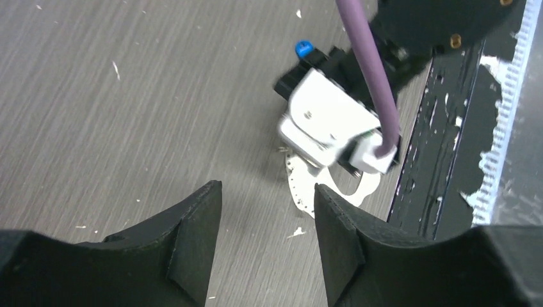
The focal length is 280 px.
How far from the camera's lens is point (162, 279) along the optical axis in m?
0.069

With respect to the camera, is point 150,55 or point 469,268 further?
point 150,55

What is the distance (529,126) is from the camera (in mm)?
368

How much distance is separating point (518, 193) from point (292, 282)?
12.33 inches

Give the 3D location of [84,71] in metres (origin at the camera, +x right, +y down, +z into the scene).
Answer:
(-0.225, -0.101, 0.331)

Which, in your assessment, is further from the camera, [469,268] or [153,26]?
[153,26]

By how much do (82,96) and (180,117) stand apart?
4.66 inches

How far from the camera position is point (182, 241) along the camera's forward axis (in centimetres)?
8.3

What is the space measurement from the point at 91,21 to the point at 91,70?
6.4 cm

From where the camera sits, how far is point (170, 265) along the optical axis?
0.073 meters

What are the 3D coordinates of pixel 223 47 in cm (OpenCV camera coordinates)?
(-6.0, -13.7, 35.0)

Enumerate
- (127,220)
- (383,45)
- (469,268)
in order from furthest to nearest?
(127,220)
(383,45)
(469,268)

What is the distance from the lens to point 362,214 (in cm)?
9.7

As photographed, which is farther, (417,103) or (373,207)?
(417,103)

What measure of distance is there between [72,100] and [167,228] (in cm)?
32.8

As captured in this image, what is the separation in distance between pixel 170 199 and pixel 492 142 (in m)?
0.415

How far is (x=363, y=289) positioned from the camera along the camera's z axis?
0.070m

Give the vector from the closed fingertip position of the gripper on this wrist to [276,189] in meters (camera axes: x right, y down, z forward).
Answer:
(0.008, 0.023, 0.182)

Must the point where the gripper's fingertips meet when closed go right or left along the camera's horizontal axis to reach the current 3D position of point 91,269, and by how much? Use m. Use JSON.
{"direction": "left", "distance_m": 0.028}

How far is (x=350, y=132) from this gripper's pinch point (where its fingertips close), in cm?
5.9

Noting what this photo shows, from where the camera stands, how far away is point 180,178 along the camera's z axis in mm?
324

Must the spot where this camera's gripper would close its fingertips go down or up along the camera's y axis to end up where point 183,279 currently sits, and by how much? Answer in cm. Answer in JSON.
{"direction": "down", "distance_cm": 2.0}

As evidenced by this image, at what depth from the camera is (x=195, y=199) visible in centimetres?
11.4

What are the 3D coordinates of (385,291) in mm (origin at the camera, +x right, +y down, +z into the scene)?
(25, 30, 60)

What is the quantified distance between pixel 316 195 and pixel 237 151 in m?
0.208

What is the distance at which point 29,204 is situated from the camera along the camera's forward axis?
0.306 metres

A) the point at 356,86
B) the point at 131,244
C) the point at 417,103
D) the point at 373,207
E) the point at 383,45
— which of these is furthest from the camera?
the point at 417,103
